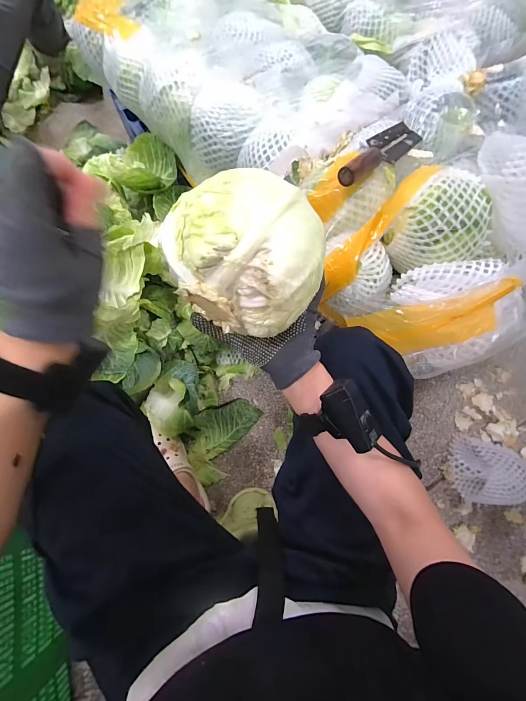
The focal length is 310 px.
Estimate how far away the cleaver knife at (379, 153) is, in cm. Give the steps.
Edges: (337, 180), (419, 134)
True size across the line of sight ~ 15.6 cm
Size in the image = sqrt((419 - 337)**2 + (180 - 134)**2) = 94 px
Depth = focal length * true size / size in the image = 310 * 15.6 / 94 = 51.4 cm
